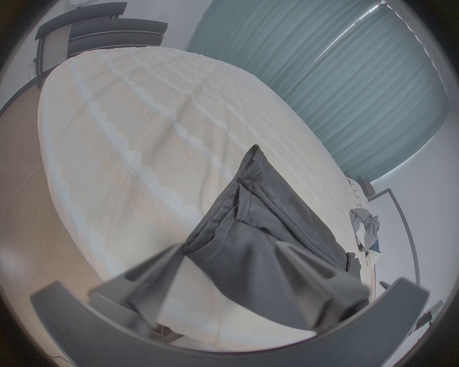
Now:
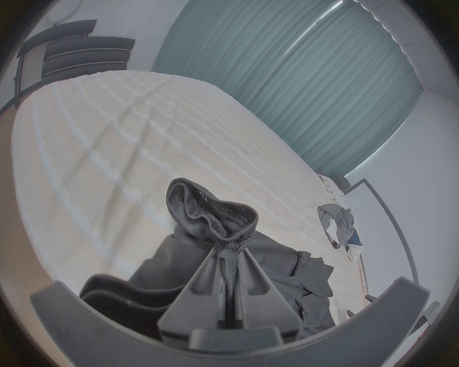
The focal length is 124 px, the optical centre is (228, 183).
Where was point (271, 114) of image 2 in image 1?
[305, 111]
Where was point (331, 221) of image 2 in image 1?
[361, 224]
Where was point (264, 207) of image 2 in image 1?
[322, 204]
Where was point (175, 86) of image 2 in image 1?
[226, 72]
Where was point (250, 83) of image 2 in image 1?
[287, 76]
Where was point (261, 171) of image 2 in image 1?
[314, 170]
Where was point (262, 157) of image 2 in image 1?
[311, 156]
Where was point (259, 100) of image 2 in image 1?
[296, 95]
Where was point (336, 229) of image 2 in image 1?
[364, 233]
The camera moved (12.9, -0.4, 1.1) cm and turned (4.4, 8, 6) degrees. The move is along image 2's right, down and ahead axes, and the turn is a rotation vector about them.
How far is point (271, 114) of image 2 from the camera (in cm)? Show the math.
Same point in image 1: (305, 111)
Lens distortion: too large to triangulate
Estimated depth ≈ 135.4 cm
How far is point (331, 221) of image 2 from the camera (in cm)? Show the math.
Same point in image 1: (361, 224)
Lens distortion: too large to triangulate
Estimated depth ≈ 48.3 cm
